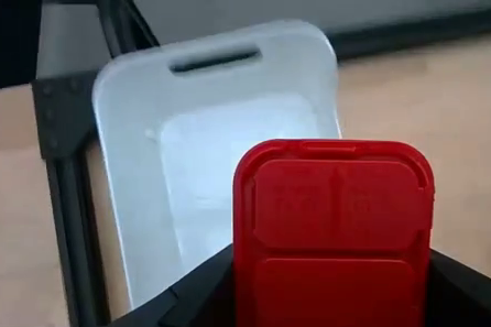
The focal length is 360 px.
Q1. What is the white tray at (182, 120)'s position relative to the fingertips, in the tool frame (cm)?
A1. 9.2cm left; 2.0cm up; 18.5cm forward

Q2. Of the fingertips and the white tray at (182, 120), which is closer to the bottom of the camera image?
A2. the fingertips

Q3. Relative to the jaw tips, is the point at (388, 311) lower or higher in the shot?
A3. lower

